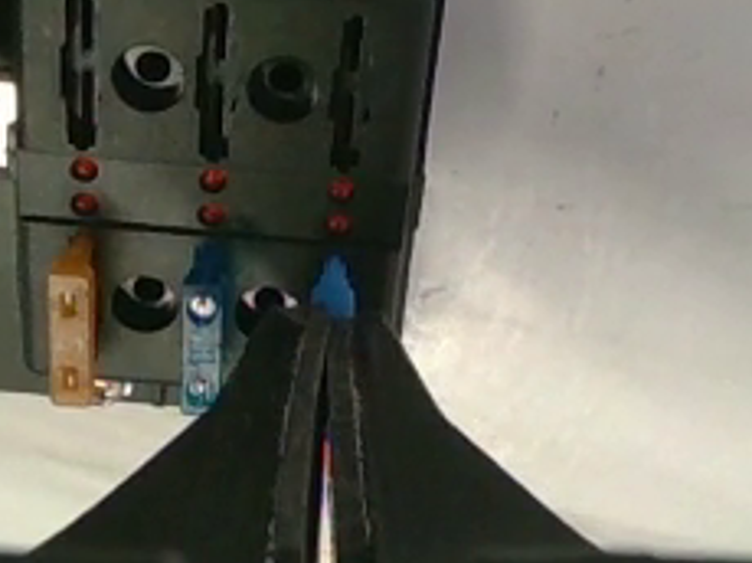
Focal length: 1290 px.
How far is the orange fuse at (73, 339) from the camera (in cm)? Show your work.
Physical size ≈ 2.0 cm
Endpoints: (68, 244), (77, 404)
Size in the image = √((77 − 68)² + (404 − 244)²) = 160 px
Depth = focal length × physical size / size in the image = 1290 × 2.0 / 160 = 16.1 cm
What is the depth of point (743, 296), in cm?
17.0
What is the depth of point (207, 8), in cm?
13.8
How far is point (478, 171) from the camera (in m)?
0.165
